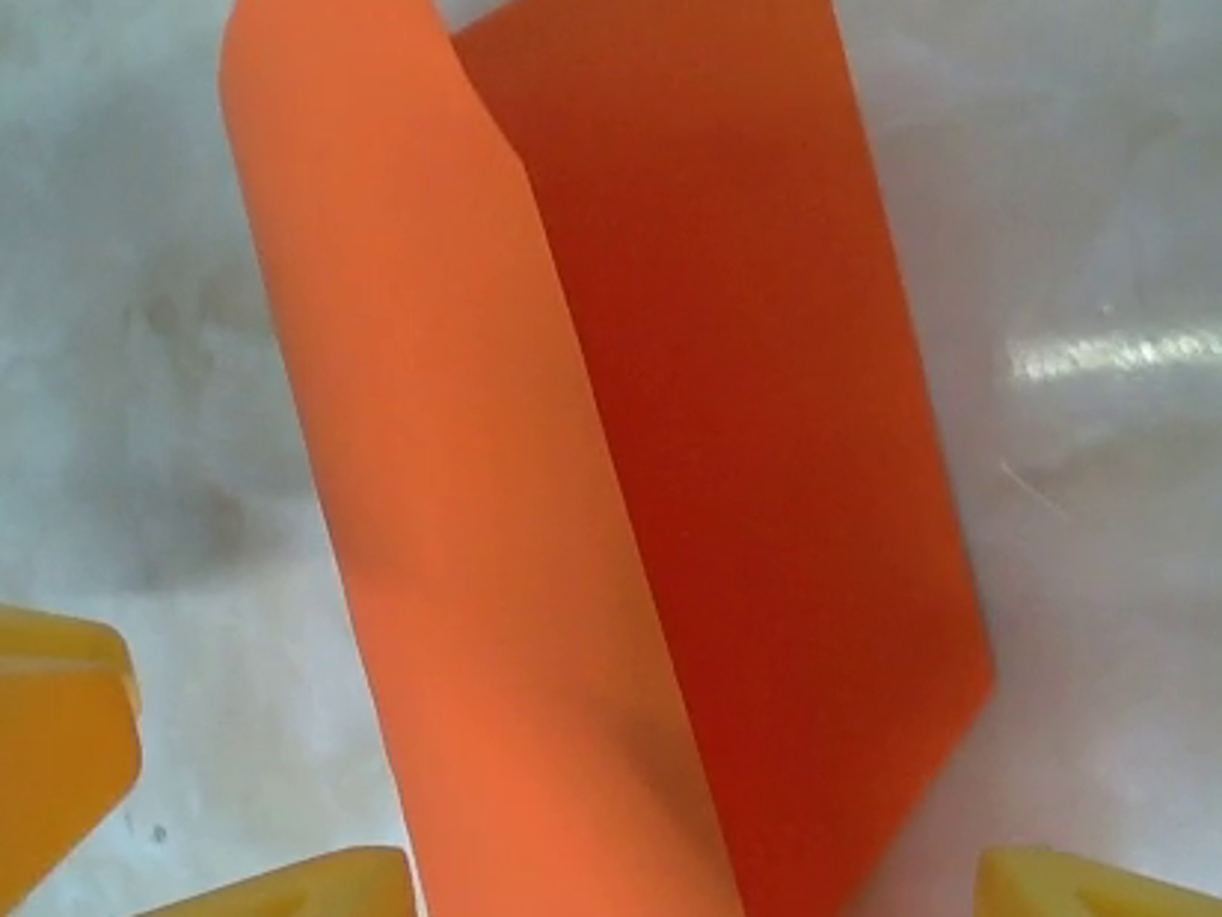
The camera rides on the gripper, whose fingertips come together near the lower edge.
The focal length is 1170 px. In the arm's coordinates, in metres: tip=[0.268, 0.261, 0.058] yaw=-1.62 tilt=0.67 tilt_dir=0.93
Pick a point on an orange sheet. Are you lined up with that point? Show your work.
Orange sheet: at (665, 84)
Spot straight below the gripper: (921, 737)
Offset right in the picture ≈ -0.033 m
Offset up in the picture ≈ 0.075 m
Picture right, in the arm's axes = (cos(yaw), sin(yaw)) = (cos(-1.62), sin(-1.62)) = (-0.049, -0.999)
Picture up, in the arm's axes = (-sin(yaw), cos(yaw)) = (0.999, -0.049)
Move = offset right * picture right + offset up * picture up = -0.033 * (-0.049, -0.999) + 0.075 * (0.999, -0.049) = (0.077, 0.029) m
Goal = tip + move = (0.268, 0.261) + (0.077, 0.029) = (0.345, 0.290) m
Length of the move = sqrt(0.077^2 + 0.029^2) = 0.082 m
Lined up (within 0.02 m)? 0.082 >= 0.02, so no
